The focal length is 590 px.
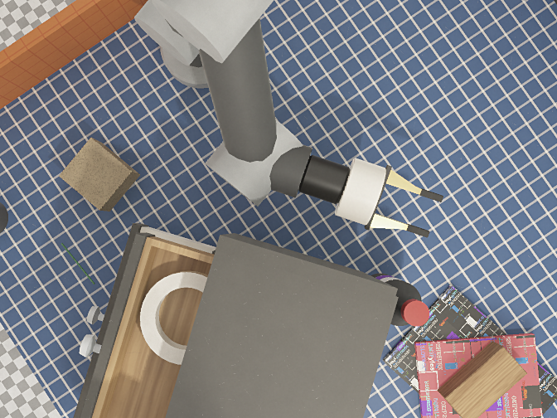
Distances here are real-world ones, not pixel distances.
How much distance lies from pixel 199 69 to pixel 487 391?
2.100ft

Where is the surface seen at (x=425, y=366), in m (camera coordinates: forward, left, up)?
(0.902, -0.223, -0.239)

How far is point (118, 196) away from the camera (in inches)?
35.89

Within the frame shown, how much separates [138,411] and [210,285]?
209 millimetres

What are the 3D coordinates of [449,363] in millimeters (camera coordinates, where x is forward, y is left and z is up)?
(903, -259, -235)

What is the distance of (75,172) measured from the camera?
0.872 metres

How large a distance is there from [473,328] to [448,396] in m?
0.116

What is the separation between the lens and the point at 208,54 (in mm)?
608

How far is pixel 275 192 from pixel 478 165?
12.69 inches

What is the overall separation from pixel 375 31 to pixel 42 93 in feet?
1.778

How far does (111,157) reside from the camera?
0.873m

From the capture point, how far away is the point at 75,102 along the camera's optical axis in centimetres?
93.3

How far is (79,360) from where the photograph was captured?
0.919m

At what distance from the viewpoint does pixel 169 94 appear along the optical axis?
93.5 cm

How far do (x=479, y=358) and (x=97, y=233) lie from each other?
616 mm

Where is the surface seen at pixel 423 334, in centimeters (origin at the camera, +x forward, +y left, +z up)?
(91.4, -22.2, -19.3)

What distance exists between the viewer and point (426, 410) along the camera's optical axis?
0.900 m

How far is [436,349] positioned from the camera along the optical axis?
0.904 metres
